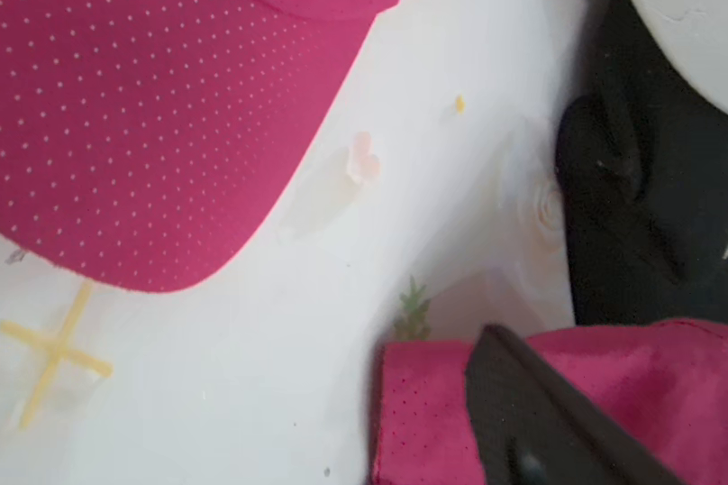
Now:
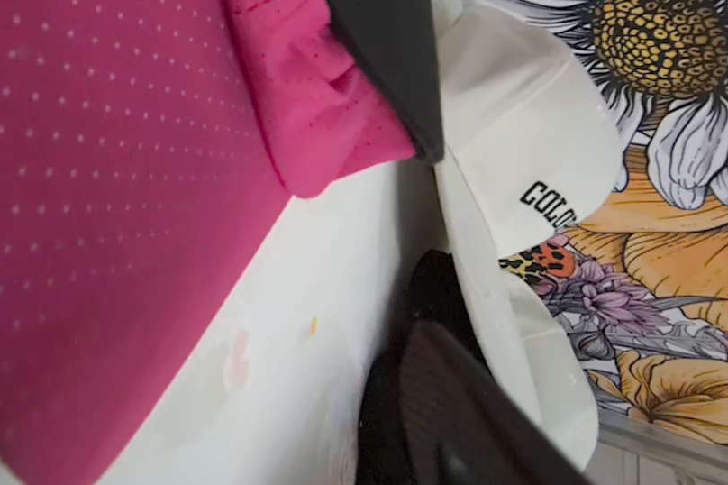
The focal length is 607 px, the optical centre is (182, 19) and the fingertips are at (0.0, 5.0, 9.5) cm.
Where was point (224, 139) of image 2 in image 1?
[218, 22]
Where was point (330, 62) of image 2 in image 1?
out of view
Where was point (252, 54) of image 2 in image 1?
out of view
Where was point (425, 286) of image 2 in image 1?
[615, 25]
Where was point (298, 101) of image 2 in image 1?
out of view
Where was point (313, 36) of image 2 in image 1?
out of view
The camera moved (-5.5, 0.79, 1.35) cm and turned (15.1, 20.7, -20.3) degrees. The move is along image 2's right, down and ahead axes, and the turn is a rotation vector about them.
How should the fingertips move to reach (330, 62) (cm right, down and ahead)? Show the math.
Match in image 1: out of view, so can't triangulate
Depth by eye ≈ 14.5 cm
Right of the camera = (x - centre x) · depth / focal length = (330 - 182) · 14.5 / 607 = 3.5 cm
Down from the camera = (y - centre y) · depth / focal length = (62 - 19) · 14.5 / 607 = 1.0 cm
From the fingertips = (right, down, depth) - fingertips = (3.5, 1.0, 14.5) - (0.0, 5.0, 9.5) = (3.5, -4.0, 5.0) cm
Between the fingers? no
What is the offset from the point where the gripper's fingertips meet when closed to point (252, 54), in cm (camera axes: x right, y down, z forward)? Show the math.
Match in image 1: out of view, so can't triangulate
Depth by eye ≈ 13.0 cm
Right of the camera = (x - centre x) · depth / focal length = (252 - 182) · 13.0 / 607 = 1.5 cm
Down from the camera = (y - centre y) · depth / focal length = (54 - 19) · 13.0 / 607 = 0.7 cm
From the fingertips = (right, down, depth) - fingertips = (1.5, 0.7, 13.0) - (0.0, 5.0, 9.5) = (1.5, -4.3, 3.5) cm
Between the fingers? no
